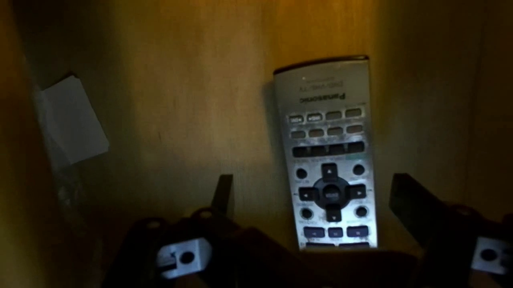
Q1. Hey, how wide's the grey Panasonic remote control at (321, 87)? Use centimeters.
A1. Around 4.9cm

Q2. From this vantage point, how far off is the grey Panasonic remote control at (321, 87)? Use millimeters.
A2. Around 159mm

